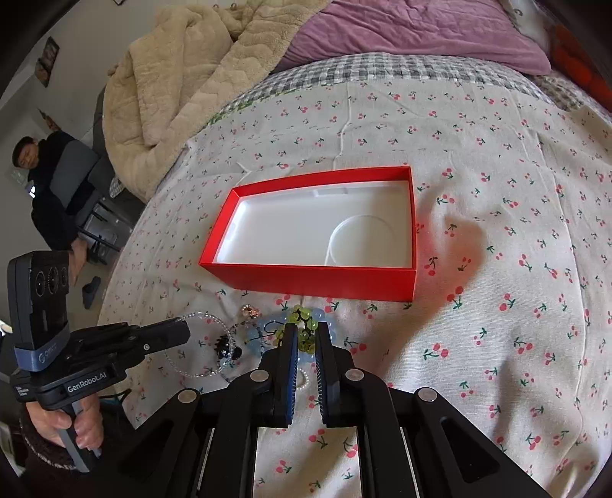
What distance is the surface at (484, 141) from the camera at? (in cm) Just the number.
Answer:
19.6
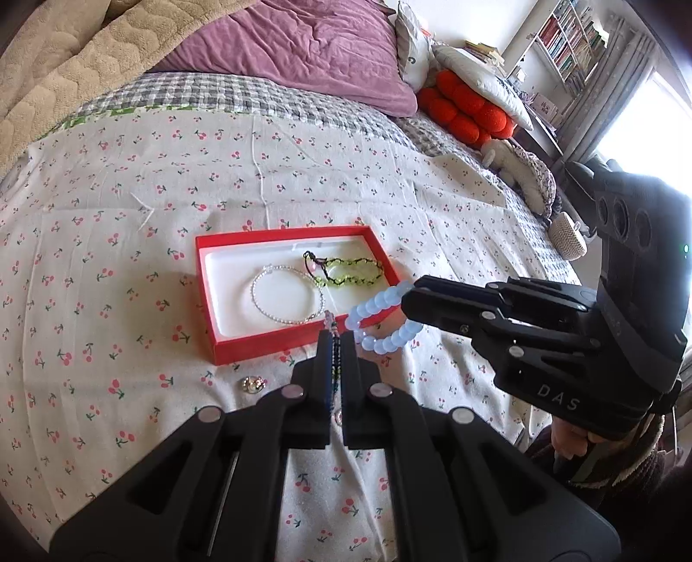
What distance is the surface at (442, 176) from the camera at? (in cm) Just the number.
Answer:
55.4
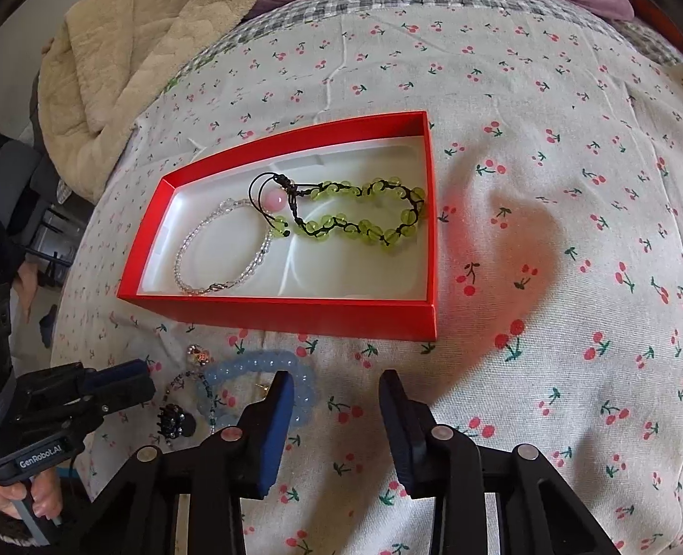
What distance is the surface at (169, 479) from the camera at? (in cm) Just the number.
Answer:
5.5
